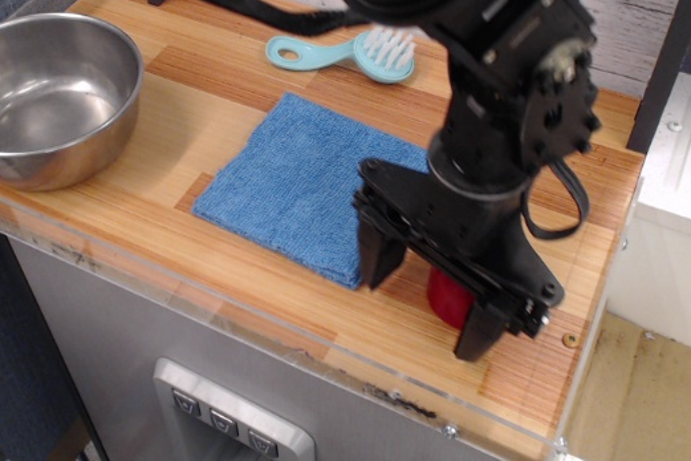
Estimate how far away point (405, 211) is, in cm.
34.6
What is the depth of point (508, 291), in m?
0.34
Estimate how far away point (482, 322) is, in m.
0.34
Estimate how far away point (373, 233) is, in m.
0.36
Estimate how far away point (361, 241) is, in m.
0.38
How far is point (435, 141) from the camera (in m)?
0.31
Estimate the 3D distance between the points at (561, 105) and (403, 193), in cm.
10.3
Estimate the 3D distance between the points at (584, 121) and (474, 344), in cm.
12.4
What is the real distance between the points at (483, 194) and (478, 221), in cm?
2.0
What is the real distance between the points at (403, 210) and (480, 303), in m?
0.05
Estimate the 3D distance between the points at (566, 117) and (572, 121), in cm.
0.6
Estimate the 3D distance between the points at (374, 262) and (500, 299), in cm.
6.5
